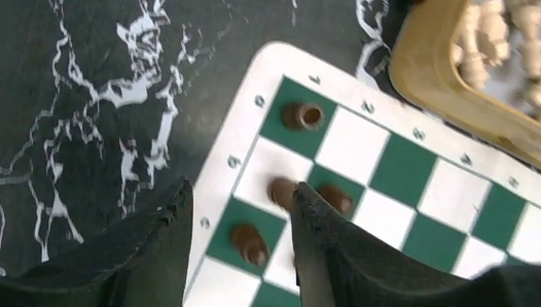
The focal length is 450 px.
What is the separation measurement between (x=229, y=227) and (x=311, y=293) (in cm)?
14.8

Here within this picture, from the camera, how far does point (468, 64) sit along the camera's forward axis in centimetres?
26.4

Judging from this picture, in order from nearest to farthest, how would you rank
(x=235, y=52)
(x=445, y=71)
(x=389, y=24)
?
(x=445, y=71) < (x=235, y=52) < (x=389, y=24)

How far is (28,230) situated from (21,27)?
0.106m

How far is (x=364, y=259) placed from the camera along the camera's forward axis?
0.084 m

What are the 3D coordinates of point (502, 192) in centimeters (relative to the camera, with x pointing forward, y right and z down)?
(29.3, 14.8, 2.4)

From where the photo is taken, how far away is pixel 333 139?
26.3 cm

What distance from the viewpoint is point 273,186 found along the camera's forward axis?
0.255 m

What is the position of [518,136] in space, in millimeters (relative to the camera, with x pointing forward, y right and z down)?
(256, 140, -10)

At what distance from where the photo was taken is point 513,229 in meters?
0.297

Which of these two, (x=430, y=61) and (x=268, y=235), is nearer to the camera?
(x=430, y=61)

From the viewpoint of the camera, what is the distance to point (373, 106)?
26.8 cm

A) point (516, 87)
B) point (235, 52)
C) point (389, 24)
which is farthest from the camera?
point (516, 87)

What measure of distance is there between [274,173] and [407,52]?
10.2 centimetres

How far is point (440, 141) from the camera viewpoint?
0.280m

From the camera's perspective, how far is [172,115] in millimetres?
242

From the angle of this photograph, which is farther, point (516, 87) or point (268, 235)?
point (516, 87)

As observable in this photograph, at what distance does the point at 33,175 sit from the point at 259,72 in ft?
0.438

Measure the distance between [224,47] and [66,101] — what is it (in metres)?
0.090

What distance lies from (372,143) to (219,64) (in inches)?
4.02

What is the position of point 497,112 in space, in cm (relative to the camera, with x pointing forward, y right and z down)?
(23.4, 11.7, -2.1)

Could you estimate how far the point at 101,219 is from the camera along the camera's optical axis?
0.237m

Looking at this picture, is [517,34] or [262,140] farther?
[517,34]
